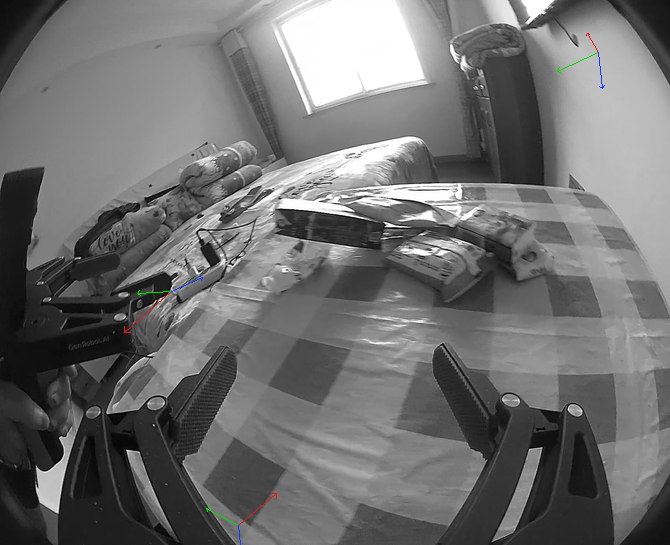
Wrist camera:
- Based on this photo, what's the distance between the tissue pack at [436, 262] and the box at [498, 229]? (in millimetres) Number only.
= 77
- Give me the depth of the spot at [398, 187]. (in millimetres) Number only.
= 455
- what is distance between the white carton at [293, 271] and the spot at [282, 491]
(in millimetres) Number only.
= 231
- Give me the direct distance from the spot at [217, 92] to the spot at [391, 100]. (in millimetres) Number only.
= 2095
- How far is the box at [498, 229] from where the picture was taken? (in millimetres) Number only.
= 213
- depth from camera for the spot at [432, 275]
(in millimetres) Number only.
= 224
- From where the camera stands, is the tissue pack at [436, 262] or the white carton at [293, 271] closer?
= tissue pack
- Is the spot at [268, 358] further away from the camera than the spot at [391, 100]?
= nope
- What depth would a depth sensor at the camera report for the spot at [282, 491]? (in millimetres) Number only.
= 126
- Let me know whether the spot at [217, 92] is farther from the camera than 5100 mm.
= nope
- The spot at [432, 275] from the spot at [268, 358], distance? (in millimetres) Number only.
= 170
